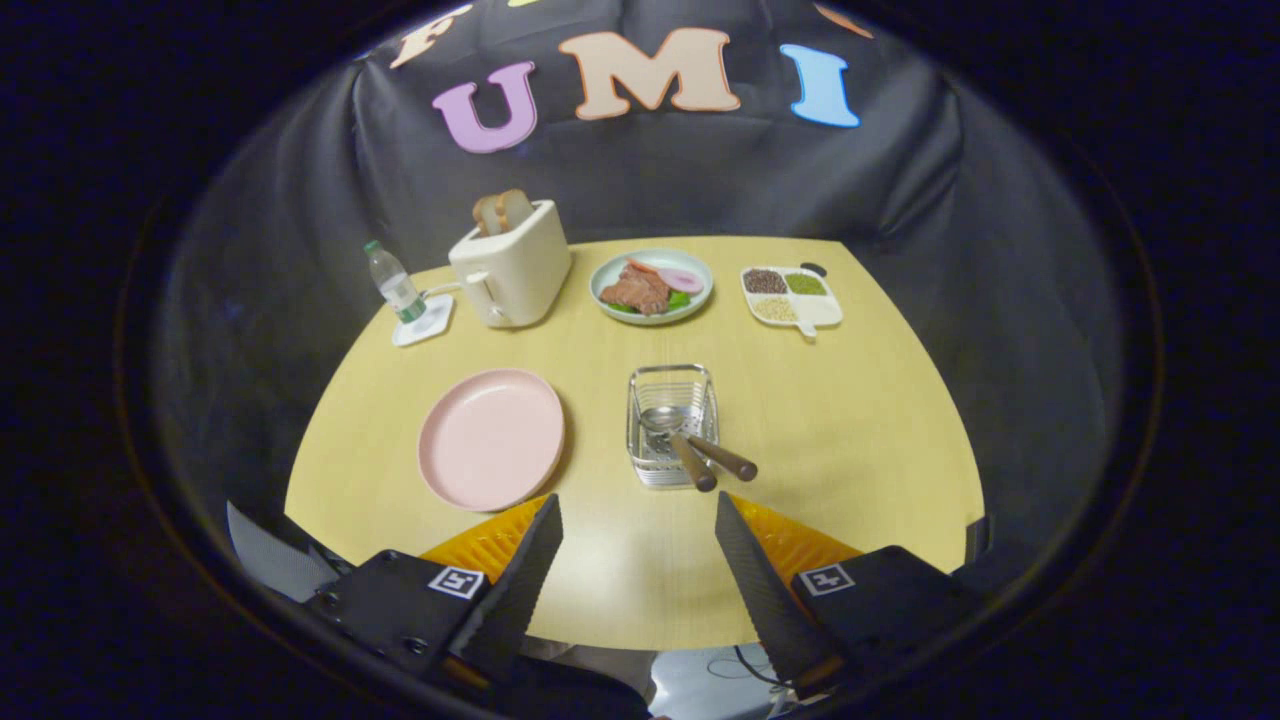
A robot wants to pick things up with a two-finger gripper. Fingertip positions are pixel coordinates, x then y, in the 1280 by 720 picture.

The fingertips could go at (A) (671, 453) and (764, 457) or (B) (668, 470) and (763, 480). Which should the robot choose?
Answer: B

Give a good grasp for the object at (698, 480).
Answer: [[675, 489], [742, 451]]

